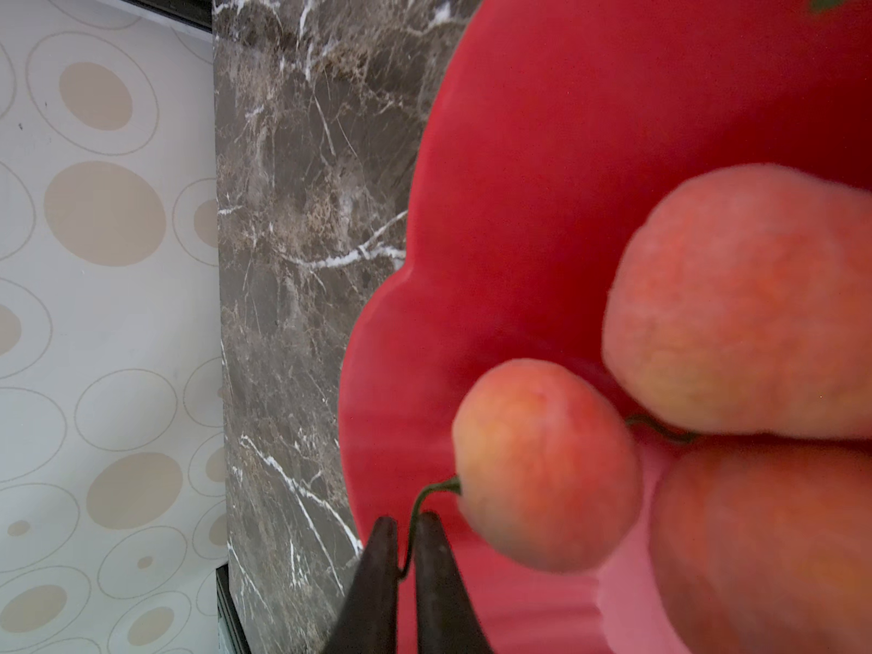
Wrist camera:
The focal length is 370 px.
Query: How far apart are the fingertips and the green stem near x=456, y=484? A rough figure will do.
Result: 2 cm
